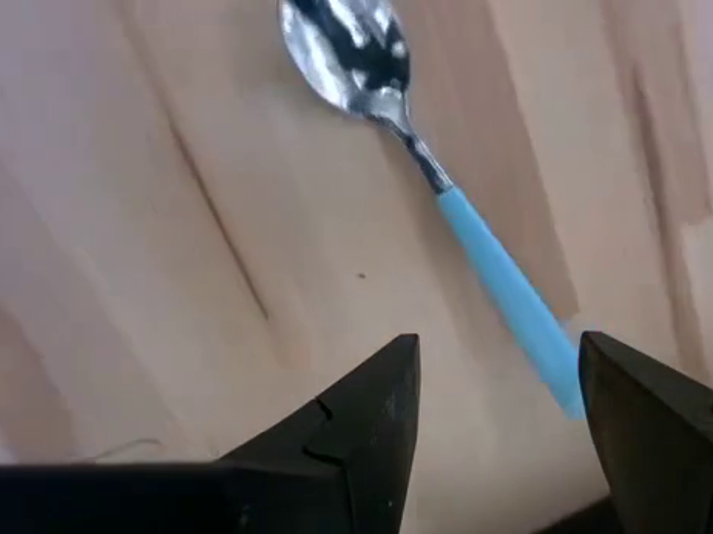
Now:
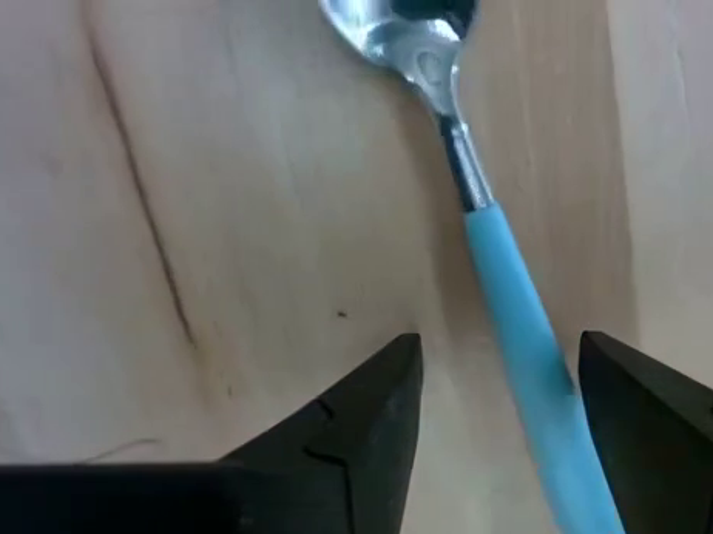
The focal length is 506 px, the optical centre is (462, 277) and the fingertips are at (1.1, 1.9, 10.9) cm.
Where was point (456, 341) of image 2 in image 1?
[445, 282]
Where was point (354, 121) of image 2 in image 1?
[349, 152]
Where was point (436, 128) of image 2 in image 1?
[403, 145]
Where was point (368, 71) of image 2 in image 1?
[353, 120]
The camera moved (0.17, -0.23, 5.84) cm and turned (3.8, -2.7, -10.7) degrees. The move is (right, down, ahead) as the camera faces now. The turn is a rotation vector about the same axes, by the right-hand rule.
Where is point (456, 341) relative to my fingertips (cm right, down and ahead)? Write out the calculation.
Same point in image 1: (445, 282)
Lens distortion: small
With the camera's turn undone = (445, 282) rotated by (-3.8, 2.7, 10.7) degrees = (465, 314)
Disparity in y = 314 - 341 = -27 px
Pixels from centre = 314 - 277 = 37 px
Depth = (focal length · move down - pixels from centre · move ahead) / disparity = (506 · (-0.23) - 37 · 5.84) / (-27) = (-116.38 - 216.08) / (-27) = -332.46 / (-27) = 12.3 cm
Right of the camera = (x - centre x) · depth / focal length = (456 - 462) · 12.3 / 506 = -0.1 cm
Down from the camera = (y - centre y) · depth / focal length = (341 - 277) · 12.3 / 506 = 1.6 cm
From the fingertips = (right, down, depth) - fingertips = (-0.1, 1.6, 12.3) - (1.1, 1.9, 10.9) = (-1.2, -0.3, 1.4) cm
Between the fingers? maybe
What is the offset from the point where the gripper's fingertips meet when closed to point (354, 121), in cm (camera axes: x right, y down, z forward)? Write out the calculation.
Same point in image 1: (349, 152)
Lens distortion: small
With the camera's turn undone = (349, 152) rotated by (-3.8, 2.7, 10.7) degrees = (397, 172)
Disparity in y = 172 - 121 = 51 px
Pixels from centre = 172 - 277 = -105 px
Depth = (focal length · move down - pixels from centre · move ahead) / disparity = (506 · (-0.23) - (-105) · 5.84) / 51 = (-116.38 - (-613.2)) / 51 = 496.82 / 51 = 9.7 cm
Right of the camera = (x - centre x) · depth / focal length = (354 - 462) · 9.7 / 506 = -2.1 cm
Down from the camera = (y - centre y) · depth / focal length = (121 - 277) · 9.7 / 506 = -3.0 cm
From the fingertips = (right, down, depth) - fingertips = (-2.1, -3.0, 9.7) - (1.1, 1.9, 10.9) = (-3.2, -4.9, -1.2) cm
Between the fingers? no
